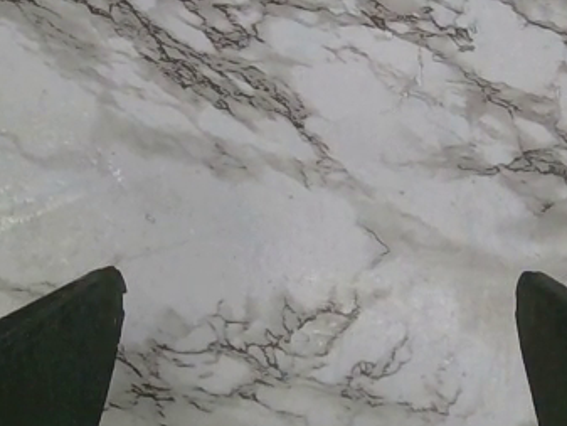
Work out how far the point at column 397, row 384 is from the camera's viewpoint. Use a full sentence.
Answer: In this image, the depth of the point at column 397, row 384 is roughly 258 mm.
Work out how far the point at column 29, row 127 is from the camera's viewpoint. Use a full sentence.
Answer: In this image, the depth of the point at column 29, row 127 is roughly 235 mm.
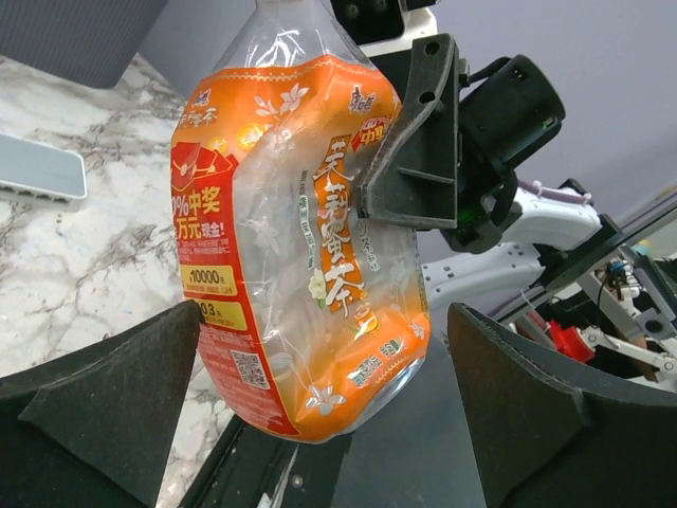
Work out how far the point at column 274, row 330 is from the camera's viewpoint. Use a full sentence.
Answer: In this image, the depth of the point at column 274, row 330 is roughly 141 mm.
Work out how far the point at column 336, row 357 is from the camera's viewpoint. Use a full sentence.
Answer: In this image, the depth of the point at column 336, row 357 is roughly 166 mm.
